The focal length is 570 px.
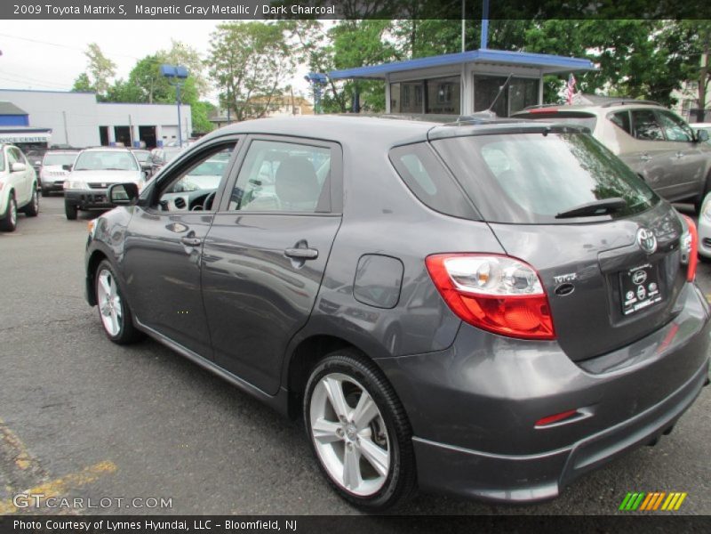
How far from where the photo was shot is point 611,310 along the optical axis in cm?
217

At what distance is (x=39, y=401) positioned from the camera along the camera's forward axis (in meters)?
3.53

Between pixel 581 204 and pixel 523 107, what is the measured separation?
14.0 metres

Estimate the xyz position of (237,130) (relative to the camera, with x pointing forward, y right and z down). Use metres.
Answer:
(3.27, -0.67, -0.78)

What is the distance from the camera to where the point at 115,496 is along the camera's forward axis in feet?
8.57

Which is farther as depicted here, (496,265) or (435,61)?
(435,61)

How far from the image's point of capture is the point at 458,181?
223cm

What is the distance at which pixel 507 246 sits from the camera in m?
2.03

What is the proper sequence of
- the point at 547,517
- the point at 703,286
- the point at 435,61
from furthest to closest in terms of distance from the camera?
1. the point at 435,61
2. the point at 703,286
3. the point at 547,517

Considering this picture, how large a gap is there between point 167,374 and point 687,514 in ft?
10.2

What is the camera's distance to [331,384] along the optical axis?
97.8 inches

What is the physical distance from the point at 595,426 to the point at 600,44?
18179 mm

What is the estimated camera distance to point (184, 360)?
165 inches

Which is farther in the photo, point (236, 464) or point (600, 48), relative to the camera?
point (600, 48)

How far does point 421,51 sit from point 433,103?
766 cm

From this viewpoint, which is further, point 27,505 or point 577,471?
point 27,505

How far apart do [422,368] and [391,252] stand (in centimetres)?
46

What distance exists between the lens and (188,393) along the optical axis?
3641 mm

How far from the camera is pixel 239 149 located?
3.20m

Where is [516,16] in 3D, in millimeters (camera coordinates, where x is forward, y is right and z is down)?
(18844, 5327, -8262)

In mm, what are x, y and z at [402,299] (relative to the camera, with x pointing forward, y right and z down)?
(2129, 174, 121)

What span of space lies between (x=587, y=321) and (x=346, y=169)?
3.93ft

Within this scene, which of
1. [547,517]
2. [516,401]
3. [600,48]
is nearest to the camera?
[516,401]
